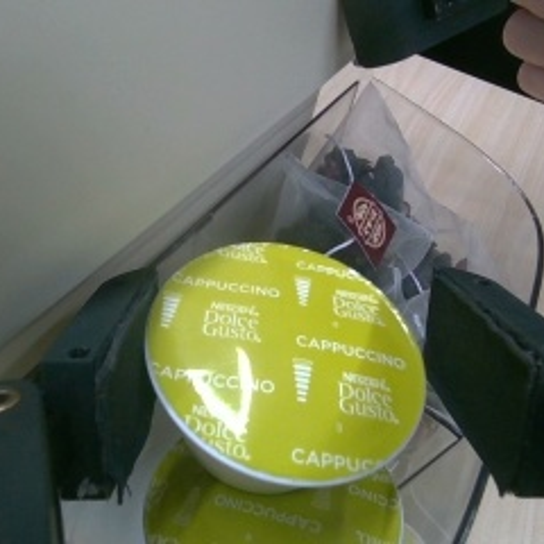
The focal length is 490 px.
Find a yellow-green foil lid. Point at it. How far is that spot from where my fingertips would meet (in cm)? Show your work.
Where the fingertips would meet: pixel (289, 304), depth: about 11.4 cm
Yellow-green foil lid: pixel (284, 366), depth: about 7.6 cm
Forward = object depth - fingertip depth = 7.6 - 11.4 = -3.8 cm
Right of the fingertips: about -0.4 cm
Down from the fingertips: about 0.7 cm
Distance = sqrt(forward^2 + right^2 + down^2) = sqrt((-3.8)^2 + (-0.4)^2 + 0.7^2) = 3.9 cm
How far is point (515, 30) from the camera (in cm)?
18.6
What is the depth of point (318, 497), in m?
0.103
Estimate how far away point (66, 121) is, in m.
0.076
